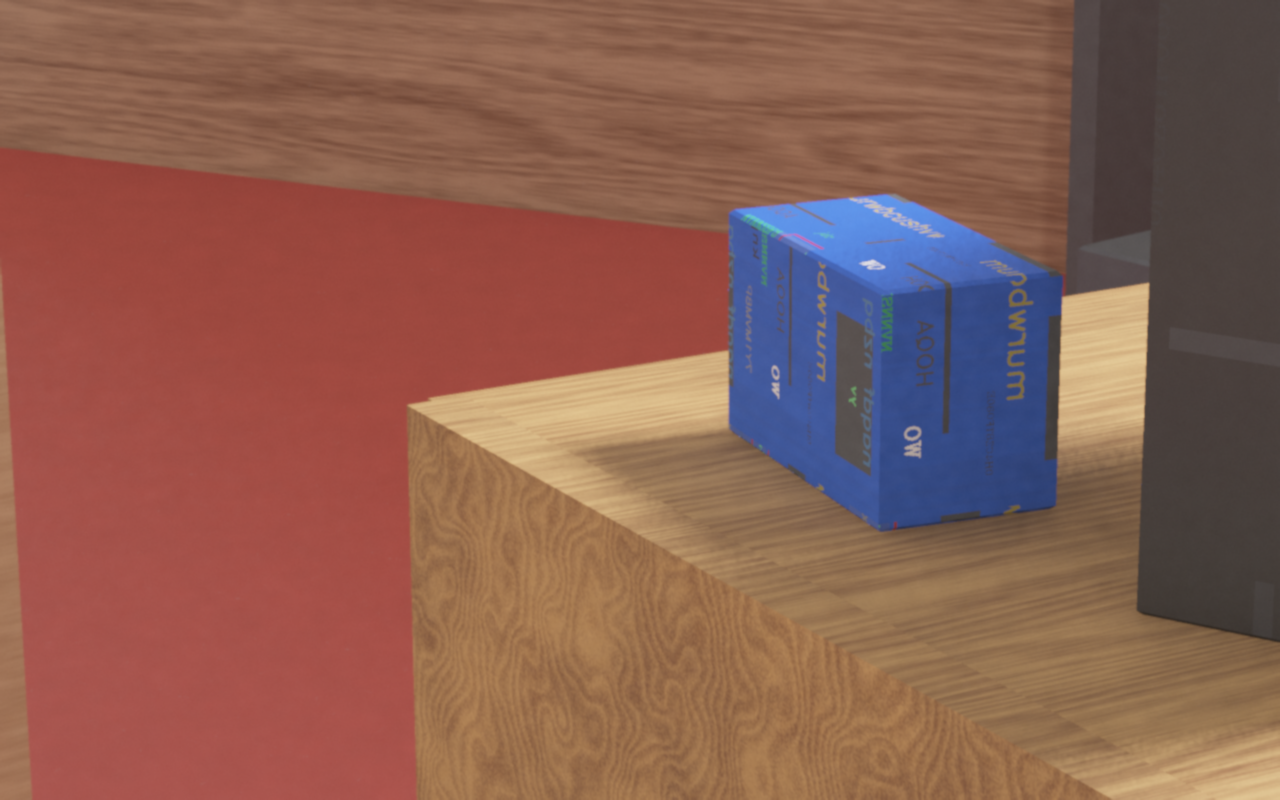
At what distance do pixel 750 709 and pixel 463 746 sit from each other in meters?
0.12

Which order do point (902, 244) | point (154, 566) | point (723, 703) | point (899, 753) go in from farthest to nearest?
point (154, 566)
point (902, 244)
point (723, 703)
point (899, 753)

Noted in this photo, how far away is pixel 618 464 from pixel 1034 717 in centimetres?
15.1

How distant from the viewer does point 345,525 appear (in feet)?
12.31

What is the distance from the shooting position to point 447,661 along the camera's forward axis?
2.344ft

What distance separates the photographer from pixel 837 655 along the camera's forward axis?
577 mm

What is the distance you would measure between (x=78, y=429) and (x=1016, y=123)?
142.3 centimetres

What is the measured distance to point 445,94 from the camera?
5.19 meters

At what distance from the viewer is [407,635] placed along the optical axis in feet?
11.22

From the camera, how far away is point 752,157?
4.98 m

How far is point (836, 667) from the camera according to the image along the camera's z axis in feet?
1.90

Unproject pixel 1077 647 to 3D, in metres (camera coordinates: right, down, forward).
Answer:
(0.073, 0.041, 0.577)

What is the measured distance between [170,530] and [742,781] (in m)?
3.17

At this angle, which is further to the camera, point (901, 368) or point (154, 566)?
point (154, 566)

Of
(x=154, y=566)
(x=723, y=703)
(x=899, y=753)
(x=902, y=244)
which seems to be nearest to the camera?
(x=899, y=753)

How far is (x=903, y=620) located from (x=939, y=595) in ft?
0.05

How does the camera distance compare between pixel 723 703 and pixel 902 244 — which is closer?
pixel 723 703

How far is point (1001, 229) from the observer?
482.1cm

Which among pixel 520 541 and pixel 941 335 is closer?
pixel 941 335

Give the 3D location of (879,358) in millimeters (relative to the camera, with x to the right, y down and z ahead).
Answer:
(43, -7, 625)

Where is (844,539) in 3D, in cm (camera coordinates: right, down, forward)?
(3.7, 2.5, 63.1)

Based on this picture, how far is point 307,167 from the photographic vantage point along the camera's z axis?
17.537 feet

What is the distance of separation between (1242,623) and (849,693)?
0.221 feet
